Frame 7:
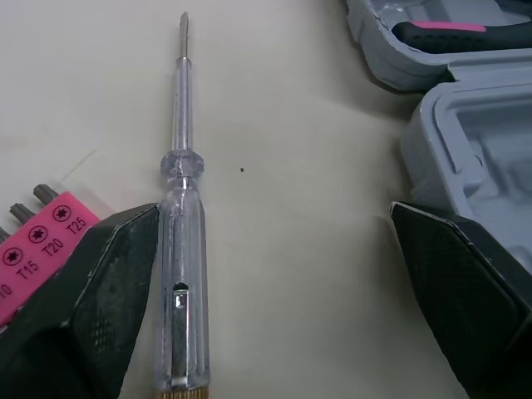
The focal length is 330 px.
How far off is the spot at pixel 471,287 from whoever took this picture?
around 6.3 centimeters
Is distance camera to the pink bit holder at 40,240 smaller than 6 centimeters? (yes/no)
no
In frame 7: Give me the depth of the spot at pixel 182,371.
around 7.8 centimeters
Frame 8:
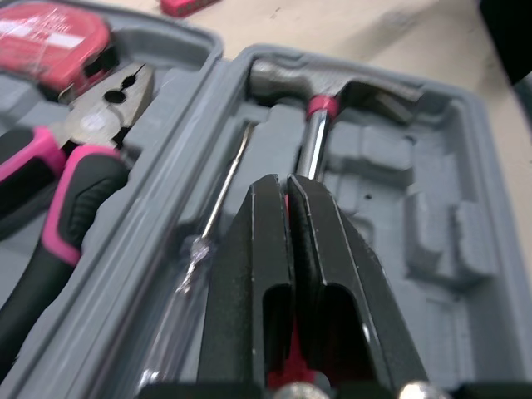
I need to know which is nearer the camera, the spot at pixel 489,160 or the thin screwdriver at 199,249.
the thin screwdriver at 199,249
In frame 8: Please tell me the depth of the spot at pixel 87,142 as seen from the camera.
around 12.3 centimeters
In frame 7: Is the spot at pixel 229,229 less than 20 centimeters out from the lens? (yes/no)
yes
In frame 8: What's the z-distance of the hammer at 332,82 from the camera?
around 15.0 centimeters
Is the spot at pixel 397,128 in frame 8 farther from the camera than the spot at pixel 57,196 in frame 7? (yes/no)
yes
